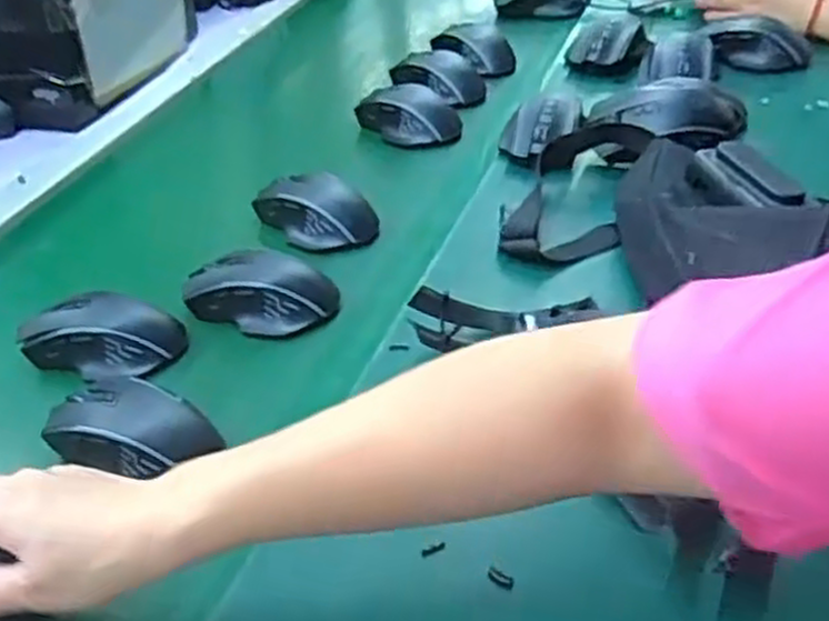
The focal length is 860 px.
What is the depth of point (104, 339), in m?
0.592
